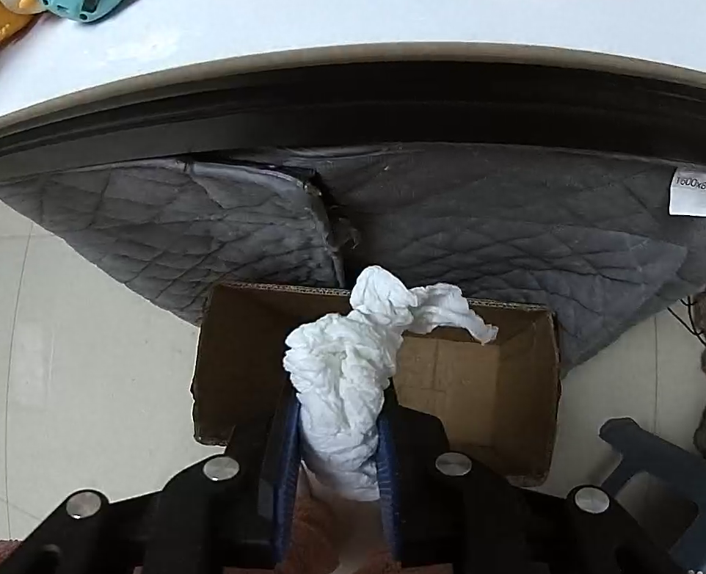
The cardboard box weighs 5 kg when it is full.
- Need the farther of the spot at pixel (528, 67) and the spot at pixel (638, 336) from the camera.
= spot at pixel (638, 336)
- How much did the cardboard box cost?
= Can't tell from the photo
- From where this photo was taken, how far away is the open cardboard box near (478, 372)? (Unit: m) Leave out the unit.
= 0.797
- Is the camera closer to the spot at pixel (149, 86) than to the spot at pixel (526, 368)? Reply YES or NO.
= YES
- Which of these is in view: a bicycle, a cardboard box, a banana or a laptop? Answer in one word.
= Box
- Given the spot near (683, 489) and the crumpled white tissue near (353, 372), return the one closer to the camera.
= crumpled white tissue
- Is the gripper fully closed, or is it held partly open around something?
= Partly open, around something
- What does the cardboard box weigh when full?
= 5 kg
